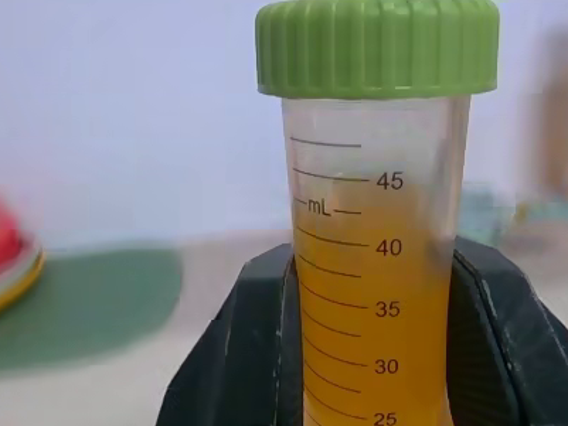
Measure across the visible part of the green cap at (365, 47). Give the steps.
Actual size ≈ 3.3 cm
Endpoints: (256, 51), (497, 43)
Size in the image = √((497 − 256)² + (51 − 43)²) = 241 px
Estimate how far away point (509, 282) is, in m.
0.078
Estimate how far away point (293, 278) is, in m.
0.089
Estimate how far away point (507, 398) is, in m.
0.062
